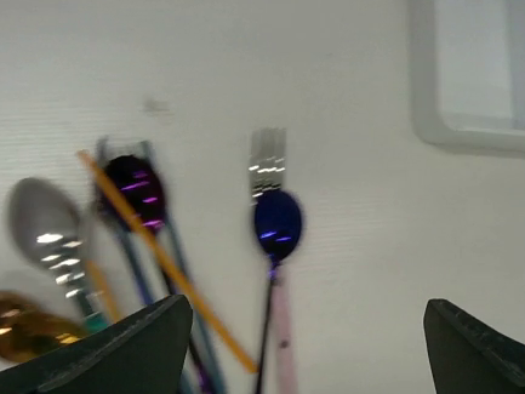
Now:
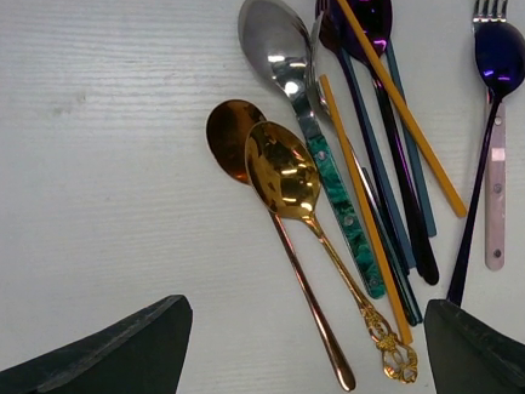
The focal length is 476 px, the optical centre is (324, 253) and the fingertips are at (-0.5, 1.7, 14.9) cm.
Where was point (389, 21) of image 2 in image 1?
[163, 201]
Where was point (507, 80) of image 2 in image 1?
[286, 240]
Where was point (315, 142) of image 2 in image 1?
[93, 320]
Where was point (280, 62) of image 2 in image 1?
[53, 242]
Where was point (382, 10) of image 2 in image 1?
[153, 195]
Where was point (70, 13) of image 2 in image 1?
out of view
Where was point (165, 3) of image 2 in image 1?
out of view
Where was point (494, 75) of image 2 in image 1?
[271, 241]
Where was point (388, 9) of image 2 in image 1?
[160, 192]
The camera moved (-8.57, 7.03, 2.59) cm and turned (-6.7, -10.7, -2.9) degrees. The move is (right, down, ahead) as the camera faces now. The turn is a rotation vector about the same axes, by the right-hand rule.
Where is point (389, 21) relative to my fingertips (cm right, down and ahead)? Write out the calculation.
In image 1: (163, 201)
Lens distortion: small
Without the rotation = (163, 201) rotated by (6.7, 10.7, 2.9) degrees = (259, 141)
Disparity in x = 259 − 389 = -130 px
Pixels from centre = 259 − 324 = -65 px
Depth = (focal length × move right − pixels from centre × move ahead) ÷ disparity = (476 × (-8.57) − (-65) × 2.59) ÷ (-130) = (-4079.32 − (-168.35)) ÷ (-130) = -3910.97 ÷ (-130) = 30.1 cm
Right of the camera ≈ 4.1 cm
Down from the camera ≈ -14.9 cm
From the fingertips = (right, down, depth) − fingertips = (4.1, -14.9, 30.1) − (-0.5, 1.7, 14.9) = (4.6, -16.6, 15.2) cm
Is that point where the fingertips would close? no
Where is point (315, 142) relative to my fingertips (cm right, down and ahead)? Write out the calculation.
In image 1: (93, 320)
Lens distortion: small
Without the rotation = (93, 320) rotated by (6.7, 10.7, 2.9) degrees = (195, 252)
Disparity in x = 195 − 315 = -120 px
Pixels from centre = 195 − 324 = -129 px
Depth = (focal length × move right − pixels from centre × move ahead) ÷ disparity = (476 × (-8.57) − (-129) × 2.59) ÷ (-120) = (-4079.32 − (-334.11)) ÷ (-120) = -3745.21 ÷ (-120) = 31.2 cm
Right of the camera = (x − centre x) × depth ÷ focal length = (315 − 324) × 31.2 ÷ 476 = -0.6 cm
Down from the camera = (y − centre y) × depth ÷ focal length = (142 − 253) × 31.2 ÷ 476 = -7.3 cm
From the fingertips = (right, down, depth) − fingertips = (-0.6, -7.3, 31.2) − (-0.5, 1.7, 14.9) = (-0.1, -9.0, 16.3) cm
Is that point where the fingertips would close? no
